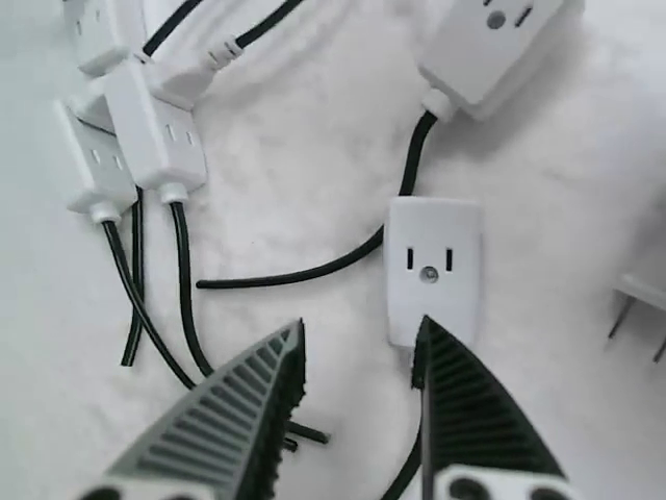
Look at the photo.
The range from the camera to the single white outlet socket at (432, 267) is 147 mm.
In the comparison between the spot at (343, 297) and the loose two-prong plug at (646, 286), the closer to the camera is the loose two-prong plug at (646, 286).
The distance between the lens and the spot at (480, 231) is 146 mm.
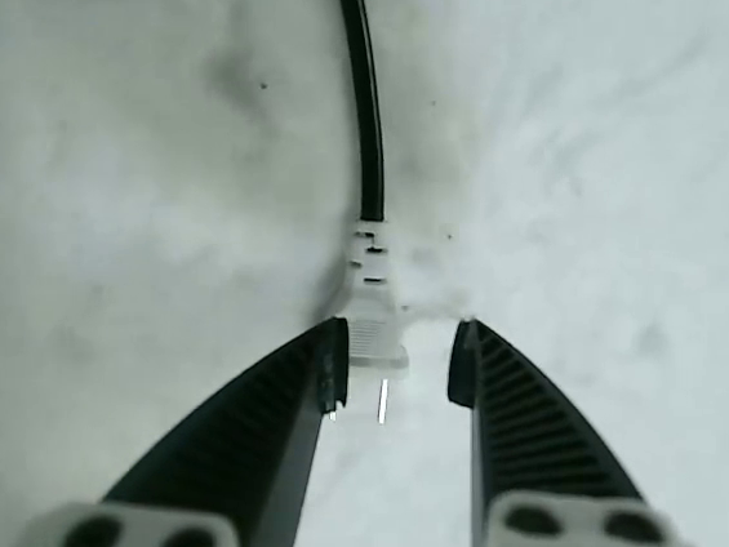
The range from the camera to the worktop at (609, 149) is 132 mm.
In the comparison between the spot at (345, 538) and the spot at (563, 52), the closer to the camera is the spot at (563, 52).
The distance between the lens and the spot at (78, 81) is 126 mm.
